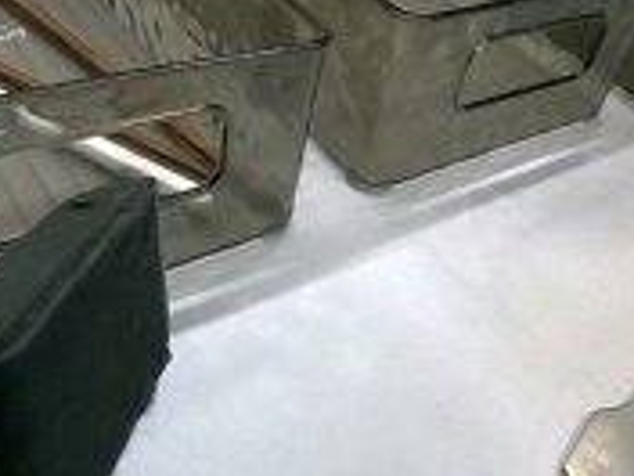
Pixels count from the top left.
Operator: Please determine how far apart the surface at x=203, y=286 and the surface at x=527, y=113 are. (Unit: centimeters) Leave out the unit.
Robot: 16
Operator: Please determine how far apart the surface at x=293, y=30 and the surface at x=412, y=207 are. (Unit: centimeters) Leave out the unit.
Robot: 9
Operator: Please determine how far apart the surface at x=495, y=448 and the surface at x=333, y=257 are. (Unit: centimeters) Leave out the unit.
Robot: 8
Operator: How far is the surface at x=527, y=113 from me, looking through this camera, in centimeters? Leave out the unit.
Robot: 32
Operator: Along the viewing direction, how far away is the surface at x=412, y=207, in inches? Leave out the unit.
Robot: 12
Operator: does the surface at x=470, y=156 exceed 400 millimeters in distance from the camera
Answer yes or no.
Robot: No
